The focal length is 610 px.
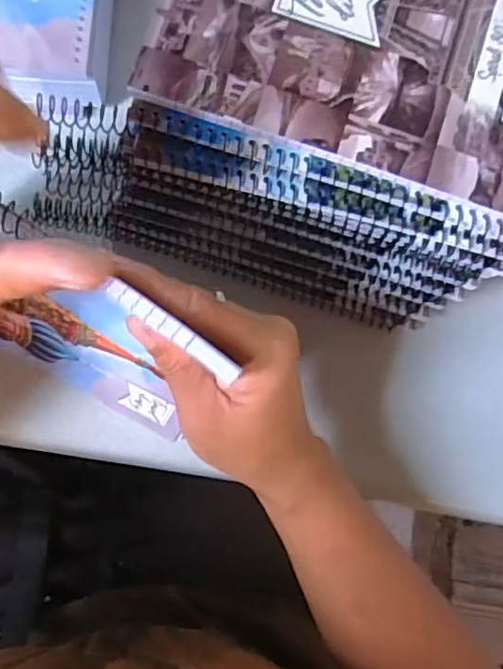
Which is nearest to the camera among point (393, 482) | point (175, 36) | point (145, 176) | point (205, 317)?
point (205, 317)

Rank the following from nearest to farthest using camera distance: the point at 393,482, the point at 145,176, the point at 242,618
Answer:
the point at 145,176 → the point at 393,482 → the point at 242,618

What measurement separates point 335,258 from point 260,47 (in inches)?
4.65

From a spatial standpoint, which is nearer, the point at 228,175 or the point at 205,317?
the point at 205,317

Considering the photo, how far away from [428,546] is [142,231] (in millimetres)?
973

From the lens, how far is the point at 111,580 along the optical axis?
433mm

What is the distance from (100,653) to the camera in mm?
320

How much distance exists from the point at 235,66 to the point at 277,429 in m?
0.159

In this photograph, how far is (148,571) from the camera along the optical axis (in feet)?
1.444

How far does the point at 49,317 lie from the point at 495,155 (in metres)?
0.222

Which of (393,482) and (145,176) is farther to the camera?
(393,482)

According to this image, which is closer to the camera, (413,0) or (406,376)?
(413,0)

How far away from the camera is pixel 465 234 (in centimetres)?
29.8

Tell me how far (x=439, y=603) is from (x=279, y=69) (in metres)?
0.271

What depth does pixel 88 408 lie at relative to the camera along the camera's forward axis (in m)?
0.349

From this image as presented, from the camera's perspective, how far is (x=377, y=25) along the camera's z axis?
29.0cm

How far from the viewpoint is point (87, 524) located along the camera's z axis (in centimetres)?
45.1

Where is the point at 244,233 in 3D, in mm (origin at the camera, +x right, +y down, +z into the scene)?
(-6, -55, 344)

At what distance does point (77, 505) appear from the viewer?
0.458 meters

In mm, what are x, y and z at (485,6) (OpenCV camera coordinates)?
(102, -147, 301)

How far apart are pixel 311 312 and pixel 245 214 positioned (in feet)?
0.269

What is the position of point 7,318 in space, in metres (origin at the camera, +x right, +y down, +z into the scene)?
(-0.136, -0.009, 0.323)

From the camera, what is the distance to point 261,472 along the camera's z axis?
0.928 feet
